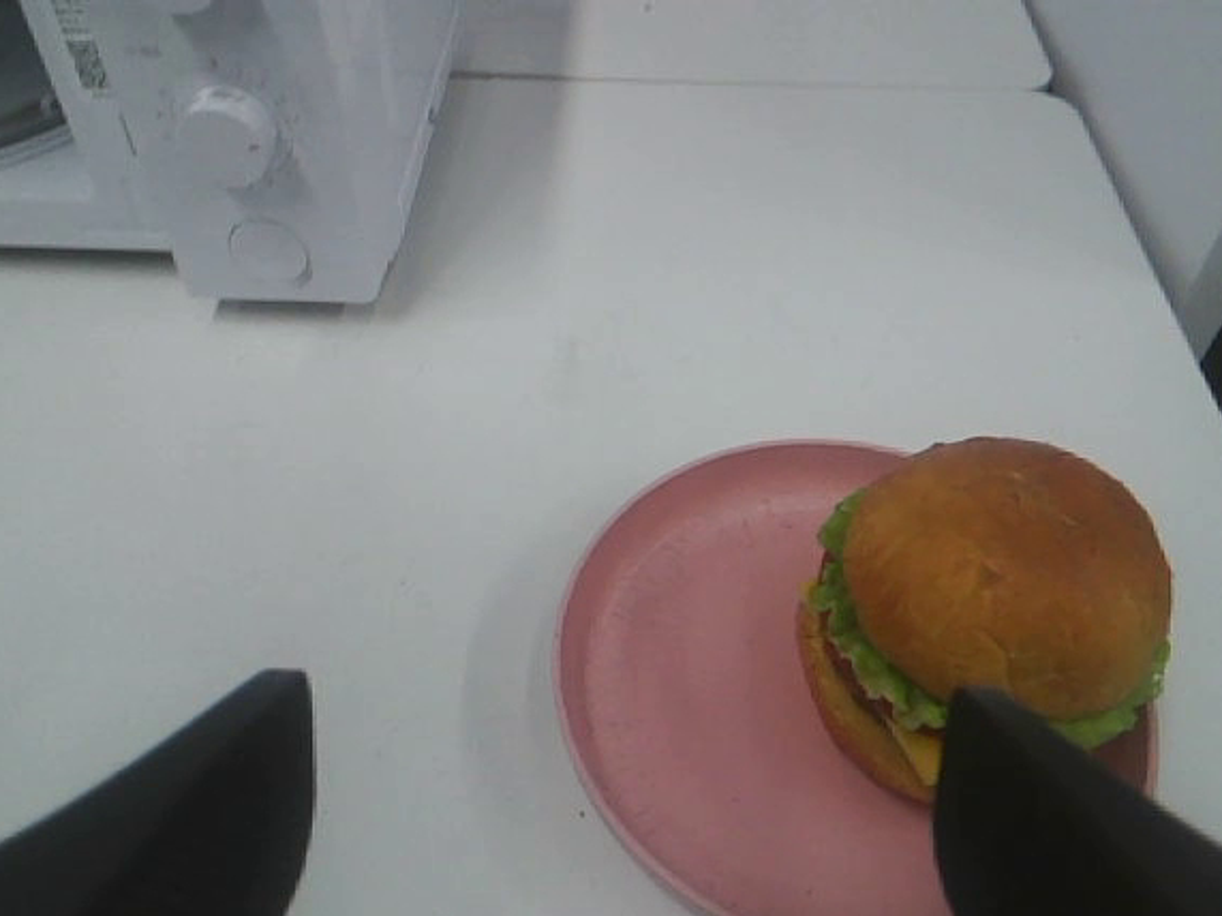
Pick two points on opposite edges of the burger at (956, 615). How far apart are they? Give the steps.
Physical span: about 12.0 cm
Endpoints: (804, 665), (1160, 549)
Span in the image = sqrt((1160 - 804)^2 + (665 - 549)^2) = 374 px
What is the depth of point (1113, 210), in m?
0.59
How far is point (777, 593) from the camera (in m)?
0.41
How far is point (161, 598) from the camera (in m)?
0.42
